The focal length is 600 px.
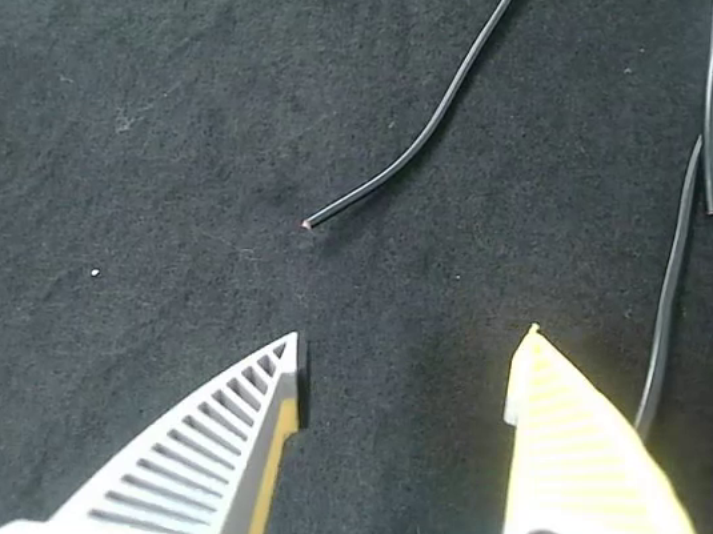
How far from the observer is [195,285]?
183 millimetres

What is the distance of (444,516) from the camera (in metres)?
0.16

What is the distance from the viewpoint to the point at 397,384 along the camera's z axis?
16.8cm

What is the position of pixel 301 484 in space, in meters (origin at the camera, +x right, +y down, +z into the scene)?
(-0.015, 0.058, 0.163)

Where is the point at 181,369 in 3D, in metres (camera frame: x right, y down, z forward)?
(-0.051, 0.030, 0.176)

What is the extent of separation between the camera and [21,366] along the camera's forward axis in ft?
0.60

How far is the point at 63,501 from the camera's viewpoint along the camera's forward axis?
0.556ft

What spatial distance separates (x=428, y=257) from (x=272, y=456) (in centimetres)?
8.6

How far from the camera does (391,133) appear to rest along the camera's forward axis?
18.9cm

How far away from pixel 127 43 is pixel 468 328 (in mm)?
153

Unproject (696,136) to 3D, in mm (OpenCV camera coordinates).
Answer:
(97, -37, 177)

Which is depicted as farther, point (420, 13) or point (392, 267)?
point (420, 13)

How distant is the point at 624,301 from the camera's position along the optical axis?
0.546 ft

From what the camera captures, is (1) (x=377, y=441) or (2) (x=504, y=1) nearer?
(1) (x=377, y=441)

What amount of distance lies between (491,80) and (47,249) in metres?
0.15

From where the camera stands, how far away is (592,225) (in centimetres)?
17.3

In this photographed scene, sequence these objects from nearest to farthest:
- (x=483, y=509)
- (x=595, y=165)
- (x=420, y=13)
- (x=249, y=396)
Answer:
(x=249, y=396), (x=483, y=509), (x=595, y=165), (x=420, y=13)

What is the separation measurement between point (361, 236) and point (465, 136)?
0.145 ft

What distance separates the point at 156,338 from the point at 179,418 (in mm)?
84

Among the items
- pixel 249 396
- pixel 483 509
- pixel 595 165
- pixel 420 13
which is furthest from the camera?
pixel 420 13

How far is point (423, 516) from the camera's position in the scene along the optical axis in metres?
0.16

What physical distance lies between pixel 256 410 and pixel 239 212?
3.59 inches
